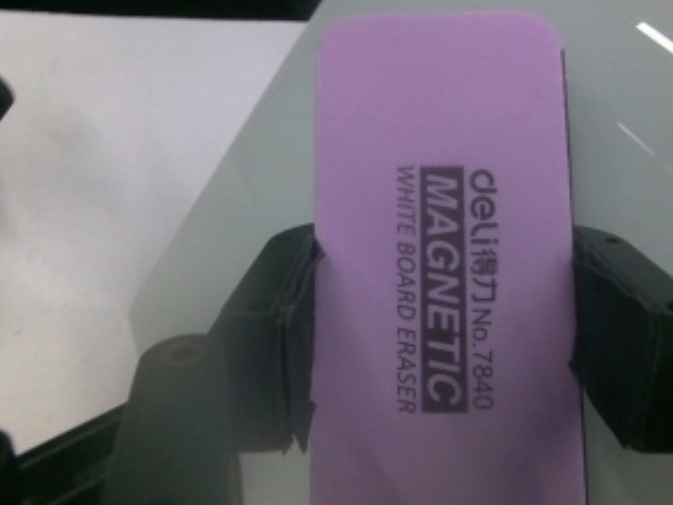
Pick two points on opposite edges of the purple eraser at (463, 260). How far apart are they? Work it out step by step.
True span ≈ 4.5 cm
Edges: (322, 260), (570, 260)
Apparent span = 570 - 322 = 248 px
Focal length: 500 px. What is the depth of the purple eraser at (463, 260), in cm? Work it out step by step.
Depth = focal length · true span / apparent span = 500 · 4.5 / 248 = 9.1 cm
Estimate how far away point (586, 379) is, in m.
0.09
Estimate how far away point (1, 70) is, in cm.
34.4
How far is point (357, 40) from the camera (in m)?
0.10
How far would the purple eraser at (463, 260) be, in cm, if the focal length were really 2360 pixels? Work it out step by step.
Depth = focal length · true span / apparent span = 2360 · 4.5 / 248 = 42.8 cm
